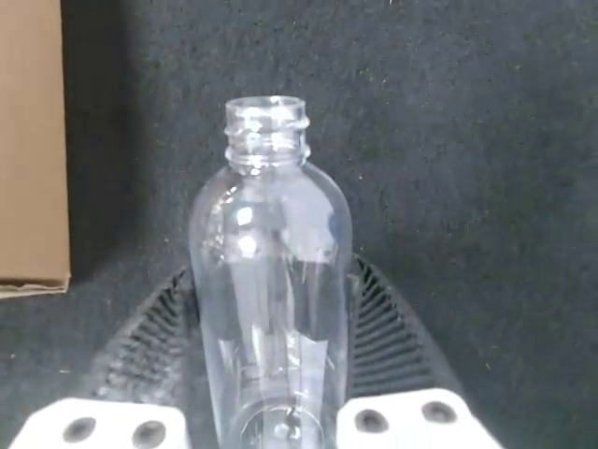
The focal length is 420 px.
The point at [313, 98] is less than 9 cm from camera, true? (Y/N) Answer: N
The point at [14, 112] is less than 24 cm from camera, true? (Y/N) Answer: Y
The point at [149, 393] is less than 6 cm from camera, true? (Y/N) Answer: N
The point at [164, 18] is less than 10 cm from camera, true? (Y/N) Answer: N
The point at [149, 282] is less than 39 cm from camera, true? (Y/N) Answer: Y
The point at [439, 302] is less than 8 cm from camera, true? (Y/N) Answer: N
